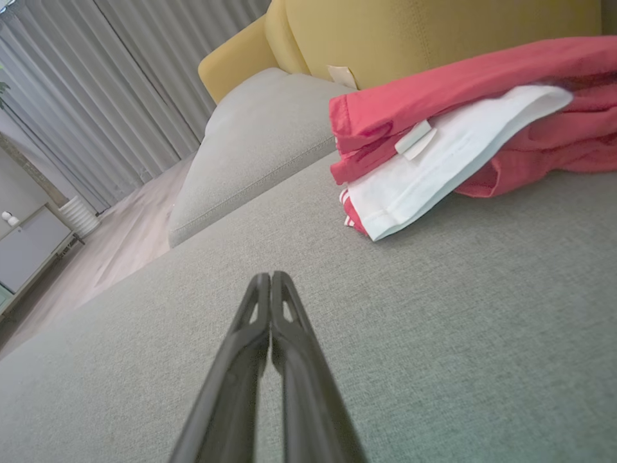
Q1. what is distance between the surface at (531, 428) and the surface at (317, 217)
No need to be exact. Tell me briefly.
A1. Taking depth into account, the surface at (531, 428) and the surface at (317, 217) are 8 in apart.

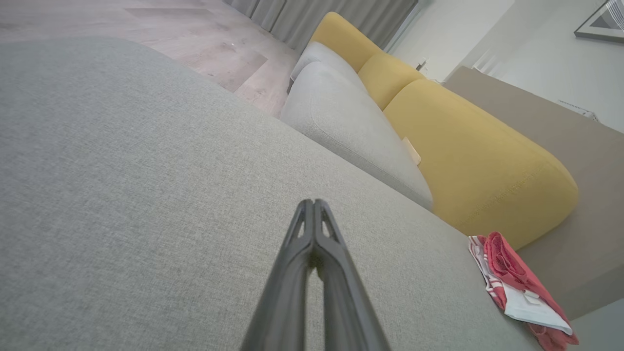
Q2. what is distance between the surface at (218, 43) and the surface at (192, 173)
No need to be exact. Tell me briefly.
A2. Taking depth into account, the surface at (218, 43) and the surface at (192, 173) are 74 in apart.

